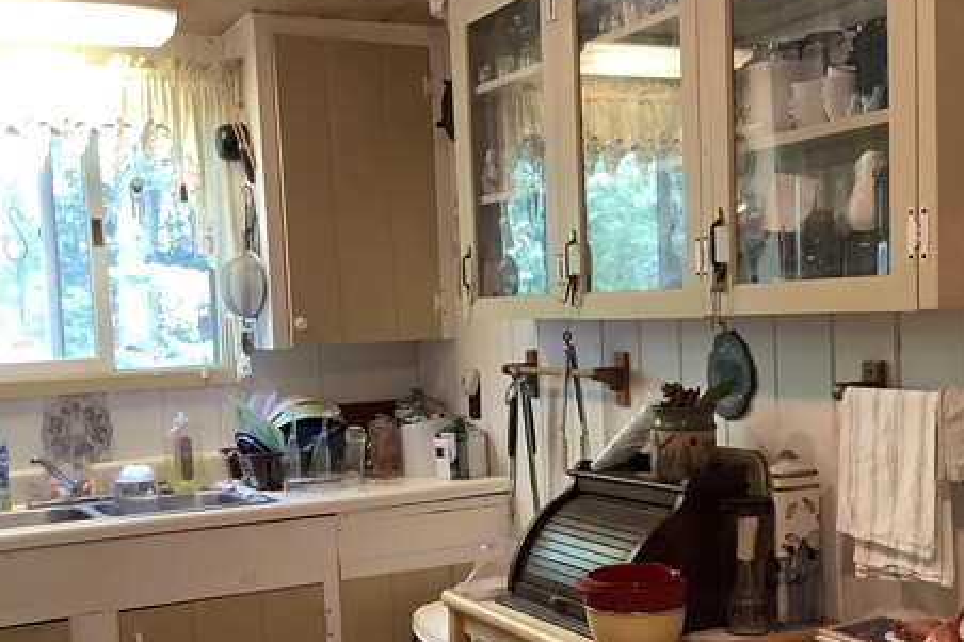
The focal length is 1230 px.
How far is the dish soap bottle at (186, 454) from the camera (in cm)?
357.4
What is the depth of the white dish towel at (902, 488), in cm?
193.8
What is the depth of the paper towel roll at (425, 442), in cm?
359.6
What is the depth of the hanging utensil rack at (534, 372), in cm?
287.3
